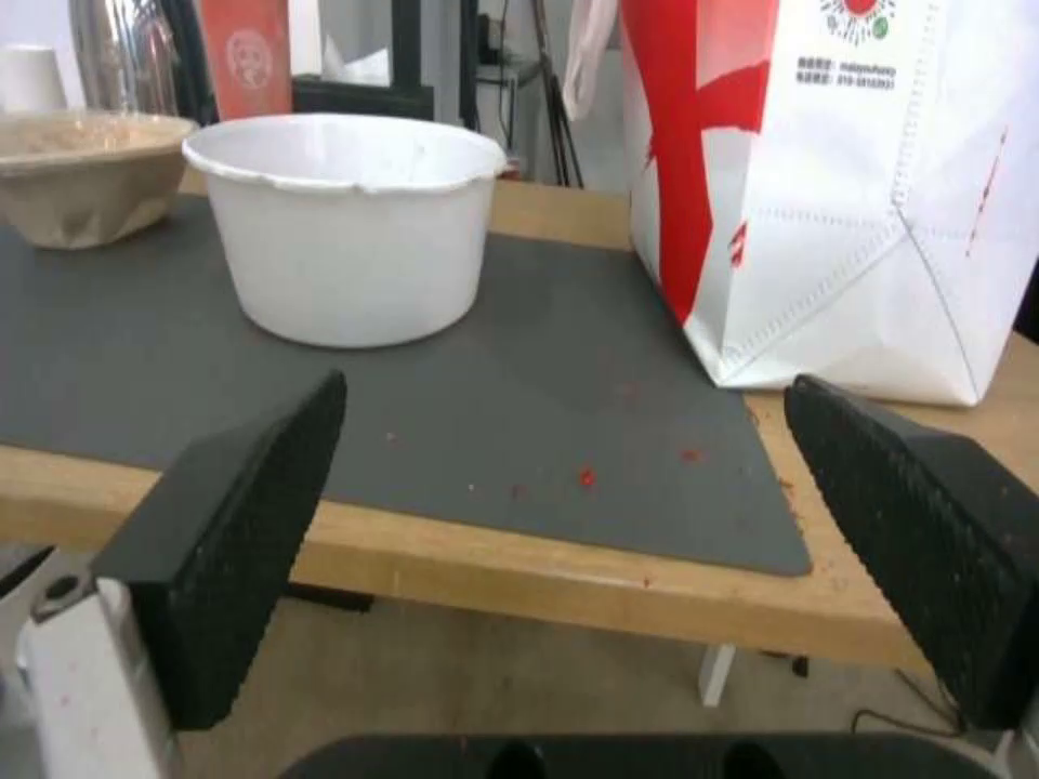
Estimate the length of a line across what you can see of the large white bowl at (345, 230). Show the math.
True span ≈ 18.2 cm
Opposite edges: (217, 224), (485, 238)
Apparent span = √((485 − 217)² + (238 − 224)²) = 268 px
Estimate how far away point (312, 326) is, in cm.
35.8
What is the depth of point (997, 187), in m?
0.32
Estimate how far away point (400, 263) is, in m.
0.35
